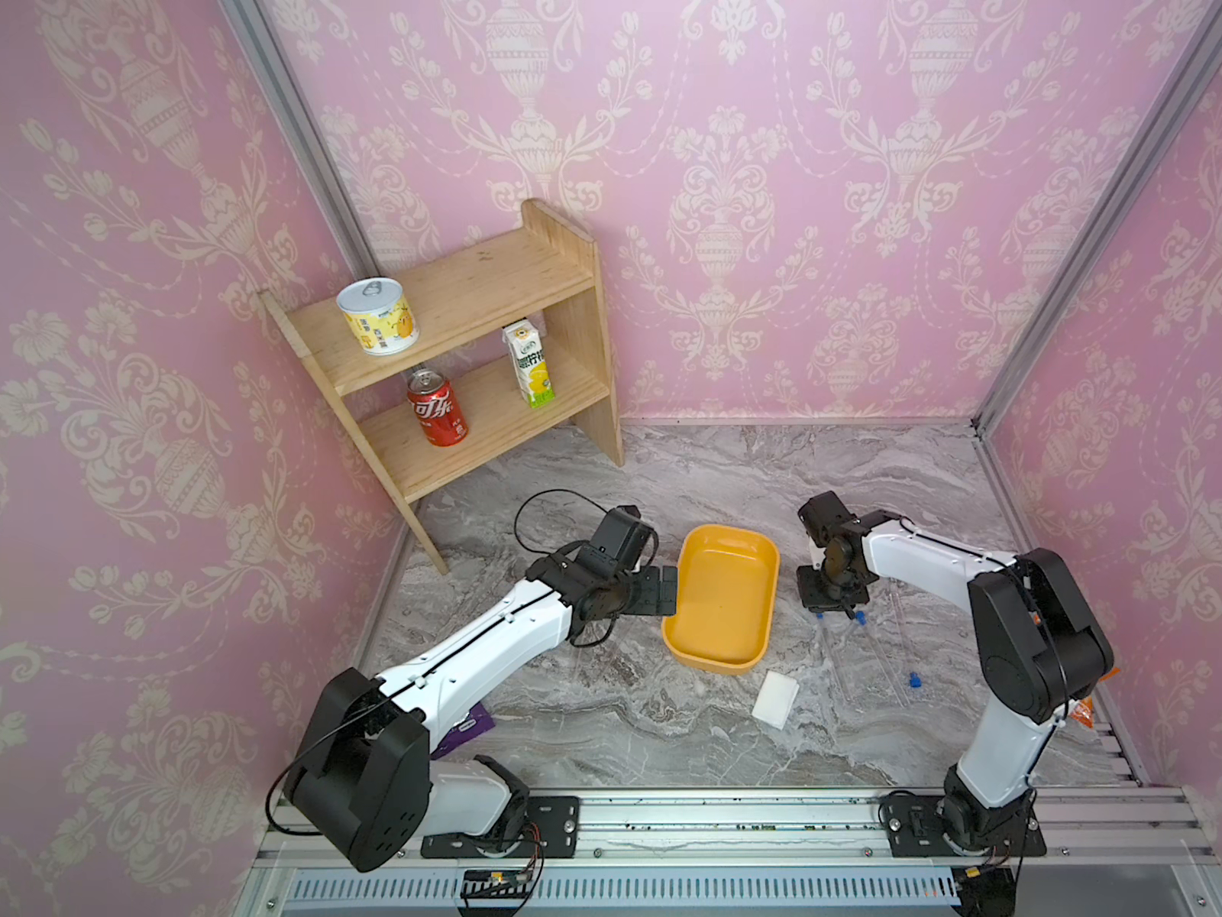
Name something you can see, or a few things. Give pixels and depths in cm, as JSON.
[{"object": "white wiping cloth", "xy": [777, 695], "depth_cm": 86.3}, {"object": "wooden two-tier shelf", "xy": [432, 367], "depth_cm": 115.6}, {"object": "green white juice carton", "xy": [523, 340], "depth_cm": 86.7}, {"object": "yellow white tin can", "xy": [378, 311], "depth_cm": 67.3}, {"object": "aluminium front rail", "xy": [616, 826], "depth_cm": 76.8}, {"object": "red cola can", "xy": [431, 393], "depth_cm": 82.1}]
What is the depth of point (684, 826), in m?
0.769
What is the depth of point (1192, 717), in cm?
77.2
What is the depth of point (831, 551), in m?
0.741
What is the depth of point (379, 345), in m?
0.697
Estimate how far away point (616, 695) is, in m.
0.869
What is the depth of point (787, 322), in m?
1.068
